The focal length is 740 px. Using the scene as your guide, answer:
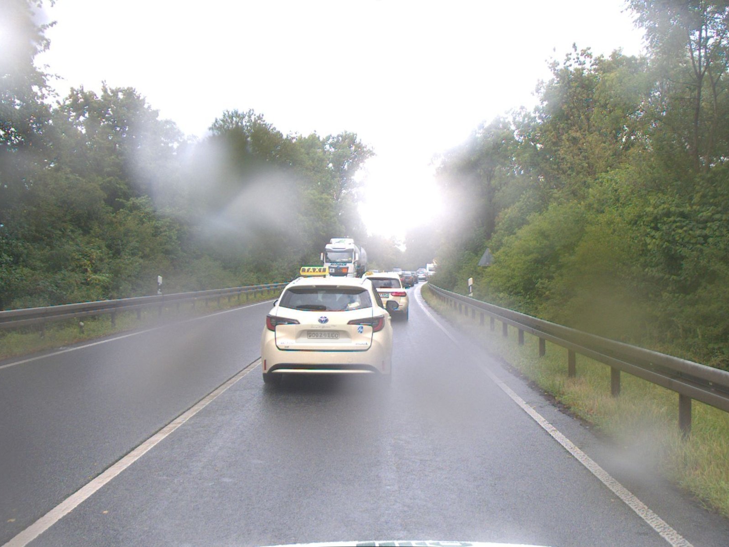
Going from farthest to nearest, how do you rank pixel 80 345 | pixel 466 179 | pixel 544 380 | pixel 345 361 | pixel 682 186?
1. pixel 466 179
2. pixel 682 186
3. pixel 80 345
4. pixel 544 380
5. pixel 345 361

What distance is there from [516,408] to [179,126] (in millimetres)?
49327

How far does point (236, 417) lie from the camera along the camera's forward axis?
25.7 ft

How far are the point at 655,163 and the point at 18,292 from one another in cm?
1540

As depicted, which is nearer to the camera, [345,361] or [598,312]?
[345,361]

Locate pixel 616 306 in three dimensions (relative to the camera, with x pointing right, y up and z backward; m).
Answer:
(5.90, -0.72, -17.14)

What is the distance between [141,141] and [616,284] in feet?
86.5

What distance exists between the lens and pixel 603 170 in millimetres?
27129

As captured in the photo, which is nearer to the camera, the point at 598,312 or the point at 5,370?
the point at 5,370

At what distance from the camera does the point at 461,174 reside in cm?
5013

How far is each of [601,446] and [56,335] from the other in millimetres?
13924

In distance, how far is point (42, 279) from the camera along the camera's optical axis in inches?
728

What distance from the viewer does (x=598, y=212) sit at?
2238 centimetres

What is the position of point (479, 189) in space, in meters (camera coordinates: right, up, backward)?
(8.63, 6.01, -55.22)

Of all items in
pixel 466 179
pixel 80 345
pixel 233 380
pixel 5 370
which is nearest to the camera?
pixel 233 380

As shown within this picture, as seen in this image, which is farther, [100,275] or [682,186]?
[100,275]

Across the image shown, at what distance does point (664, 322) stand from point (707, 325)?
1.72 metres

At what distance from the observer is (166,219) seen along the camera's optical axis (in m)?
36.5

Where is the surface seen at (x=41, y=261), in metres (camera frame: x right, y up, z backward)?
(-9.57, 0.34, -21.96)

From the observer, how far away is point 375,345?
29.6 ft

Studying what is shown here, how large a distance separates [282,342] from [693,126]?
1232 centimetres

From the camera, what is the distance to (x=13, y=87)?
704 inches

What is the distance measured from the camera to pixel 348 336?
356 inches
